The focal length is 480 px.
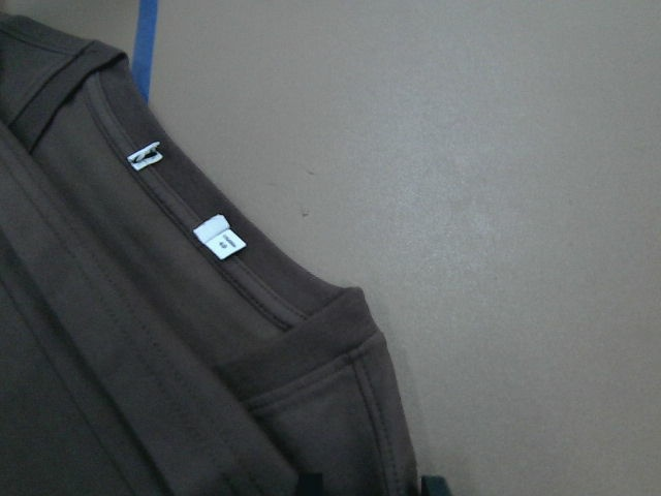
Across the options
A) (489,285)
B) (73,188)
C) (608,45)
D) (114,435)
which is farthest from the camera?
(608,45)

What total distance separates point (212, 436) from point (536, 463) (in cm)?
10.7

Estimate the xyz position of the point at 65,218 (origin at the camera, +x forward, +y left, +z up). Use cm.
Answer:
(19.1, 10.7, 1.1)

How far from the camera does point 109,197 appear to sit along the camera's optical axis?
0.20 metres

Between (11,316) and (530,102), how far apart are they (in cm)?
23.9

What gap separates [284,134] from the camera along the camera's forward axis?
8.63 inches

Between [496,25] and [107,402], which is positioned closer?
[107,402]

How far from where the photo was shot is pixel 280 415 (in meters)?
0.16

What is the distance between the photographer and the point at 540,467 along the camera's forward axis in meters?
0.16

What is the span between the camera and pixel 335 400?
16.5cm

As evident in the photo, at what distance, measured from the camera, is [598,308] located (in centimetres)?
18.0

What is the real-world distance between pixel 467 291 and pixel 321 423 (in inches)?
2.88

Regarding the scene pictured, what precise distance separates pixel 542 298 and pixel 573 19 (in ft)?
0.53

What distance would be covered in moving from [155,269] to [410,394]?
0.11m

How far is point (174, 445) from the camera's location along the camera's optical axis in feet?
0.51

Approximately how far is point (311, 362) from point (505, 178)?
11.5cm

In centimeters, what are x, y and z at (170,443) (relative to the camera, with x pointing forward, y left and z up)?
(15.5, 5.2, -6.4)

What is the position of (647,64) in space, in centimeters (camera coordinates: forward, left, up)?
(23.5, -15.6, 9.0)

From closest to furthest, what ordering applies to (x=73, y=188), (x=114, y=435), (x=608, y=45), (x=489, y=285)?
(x=114, y=435) < (x=489, y=285) < (x=73, y=188) < (x=608, y=45)

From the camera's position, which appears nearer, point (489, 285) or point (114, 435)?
point (114, 435)

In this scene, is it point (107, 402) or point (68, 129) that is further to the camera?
point (68, 129)

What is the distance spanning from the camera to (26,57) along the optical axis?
9.54 inches

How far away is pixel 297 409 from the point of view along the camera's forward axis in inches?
6.48
